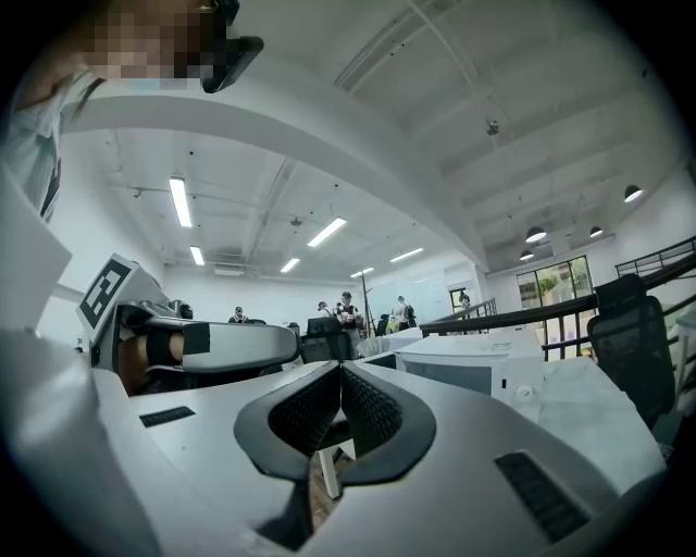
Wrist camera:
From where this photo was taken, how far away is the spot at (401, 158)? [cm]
From the viewpoint of this photo, the spot at (401, 158) is 153.6 centimetres away.
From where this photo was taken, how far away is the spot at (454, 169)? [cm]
From the viewpoint of this photo, the spot at (454, 169) is 245.5 centimetres away.
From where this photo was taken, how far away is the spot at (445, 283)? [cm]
From the viewpoint of this photo, the spot at (445, 283) is 460.1 centimetres away.
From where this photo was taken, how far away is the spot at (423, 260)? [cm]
From the viewpoint of this photo, the spot at (423, 260) is 519.6 centimetres away.
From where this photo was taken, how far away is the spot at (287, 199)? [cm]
From the viewpoint of this photo, the spot at (287, 199) is 311.8 centimetres away.
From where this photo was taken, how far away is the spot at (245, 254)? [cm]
From the viewpoint of this photo, the spot at (245, 254) is 478.8 centimetres away.
